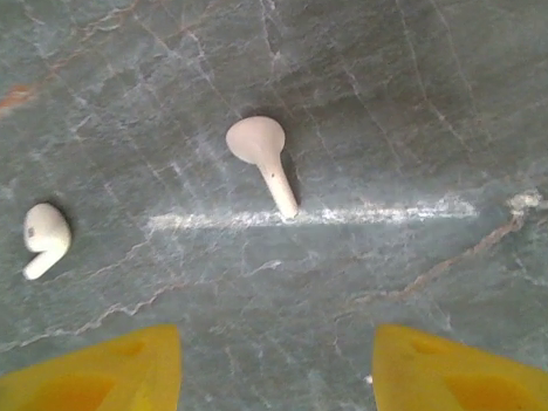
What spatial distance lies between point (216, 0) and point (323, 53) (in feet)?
0.108

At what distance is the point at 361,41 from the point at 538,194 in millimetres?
65

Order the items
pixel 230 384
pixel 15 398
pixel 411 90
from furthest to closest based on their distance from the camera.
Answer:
pixel 230 384 > pixel 411 90 > pixel 15 398

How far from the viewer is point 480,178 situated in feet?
0.419

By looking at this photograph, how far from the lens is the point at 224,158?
141 mm

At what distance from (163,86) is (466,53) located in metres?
0.085

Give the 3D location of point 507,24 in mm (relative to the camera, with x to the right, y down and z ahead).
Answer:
(58, -45, 110)

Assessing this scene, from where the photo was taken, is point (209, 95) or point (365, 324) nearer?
point (209, 95)

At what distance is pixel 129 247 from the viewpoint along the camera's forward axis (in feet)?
0.535

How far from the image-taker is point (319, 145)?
0.133 metres

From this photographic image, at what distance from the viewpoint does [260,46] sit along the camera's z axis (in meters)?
0.124

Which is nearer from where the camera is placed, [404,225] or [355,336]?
[404,225]

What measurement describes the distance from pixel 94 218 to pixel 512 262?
13.7 centimetres

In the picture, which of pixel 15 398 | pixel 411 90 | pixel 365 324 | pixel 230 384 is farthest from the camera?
pixel 230 384

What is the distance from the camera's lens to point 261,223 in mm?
148

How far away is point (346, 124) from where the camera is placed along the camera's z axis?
0.423 ft

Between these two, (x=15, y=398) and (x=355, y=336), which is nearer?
(x=15, y=398)

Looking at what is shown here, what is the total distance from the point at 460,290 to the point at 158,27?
0.396ft

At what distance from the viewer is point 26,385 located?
6.8cm

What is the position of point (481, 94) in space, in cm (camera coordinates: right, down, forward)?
(5.5, -2.9, 11.8)

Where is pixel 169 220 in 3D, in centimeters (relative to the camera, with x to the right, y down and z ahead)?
(-3.5, 0.5, 15.5)

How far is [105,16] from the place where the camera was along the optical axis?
13.0 cm
